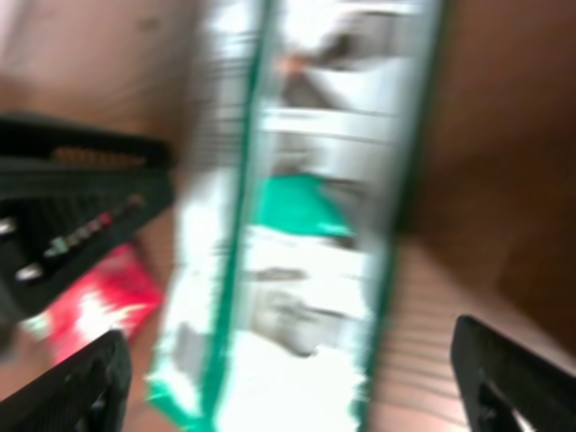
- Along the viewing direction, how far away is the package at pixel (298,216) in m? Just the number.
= 0.144
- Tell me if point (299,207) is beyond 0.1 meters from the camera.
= Yes
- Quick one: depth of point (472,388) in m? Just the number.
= 0.088
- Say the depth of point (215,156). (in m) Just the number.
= 0.196
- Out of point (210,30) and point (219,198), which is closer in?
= point (219,198)
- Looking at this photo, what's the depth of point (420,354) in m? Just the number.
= 0.126
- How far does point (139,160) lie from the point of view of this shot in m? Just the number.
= 0.190
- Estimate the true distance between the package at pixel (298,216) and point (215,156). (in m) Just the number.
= 0.072
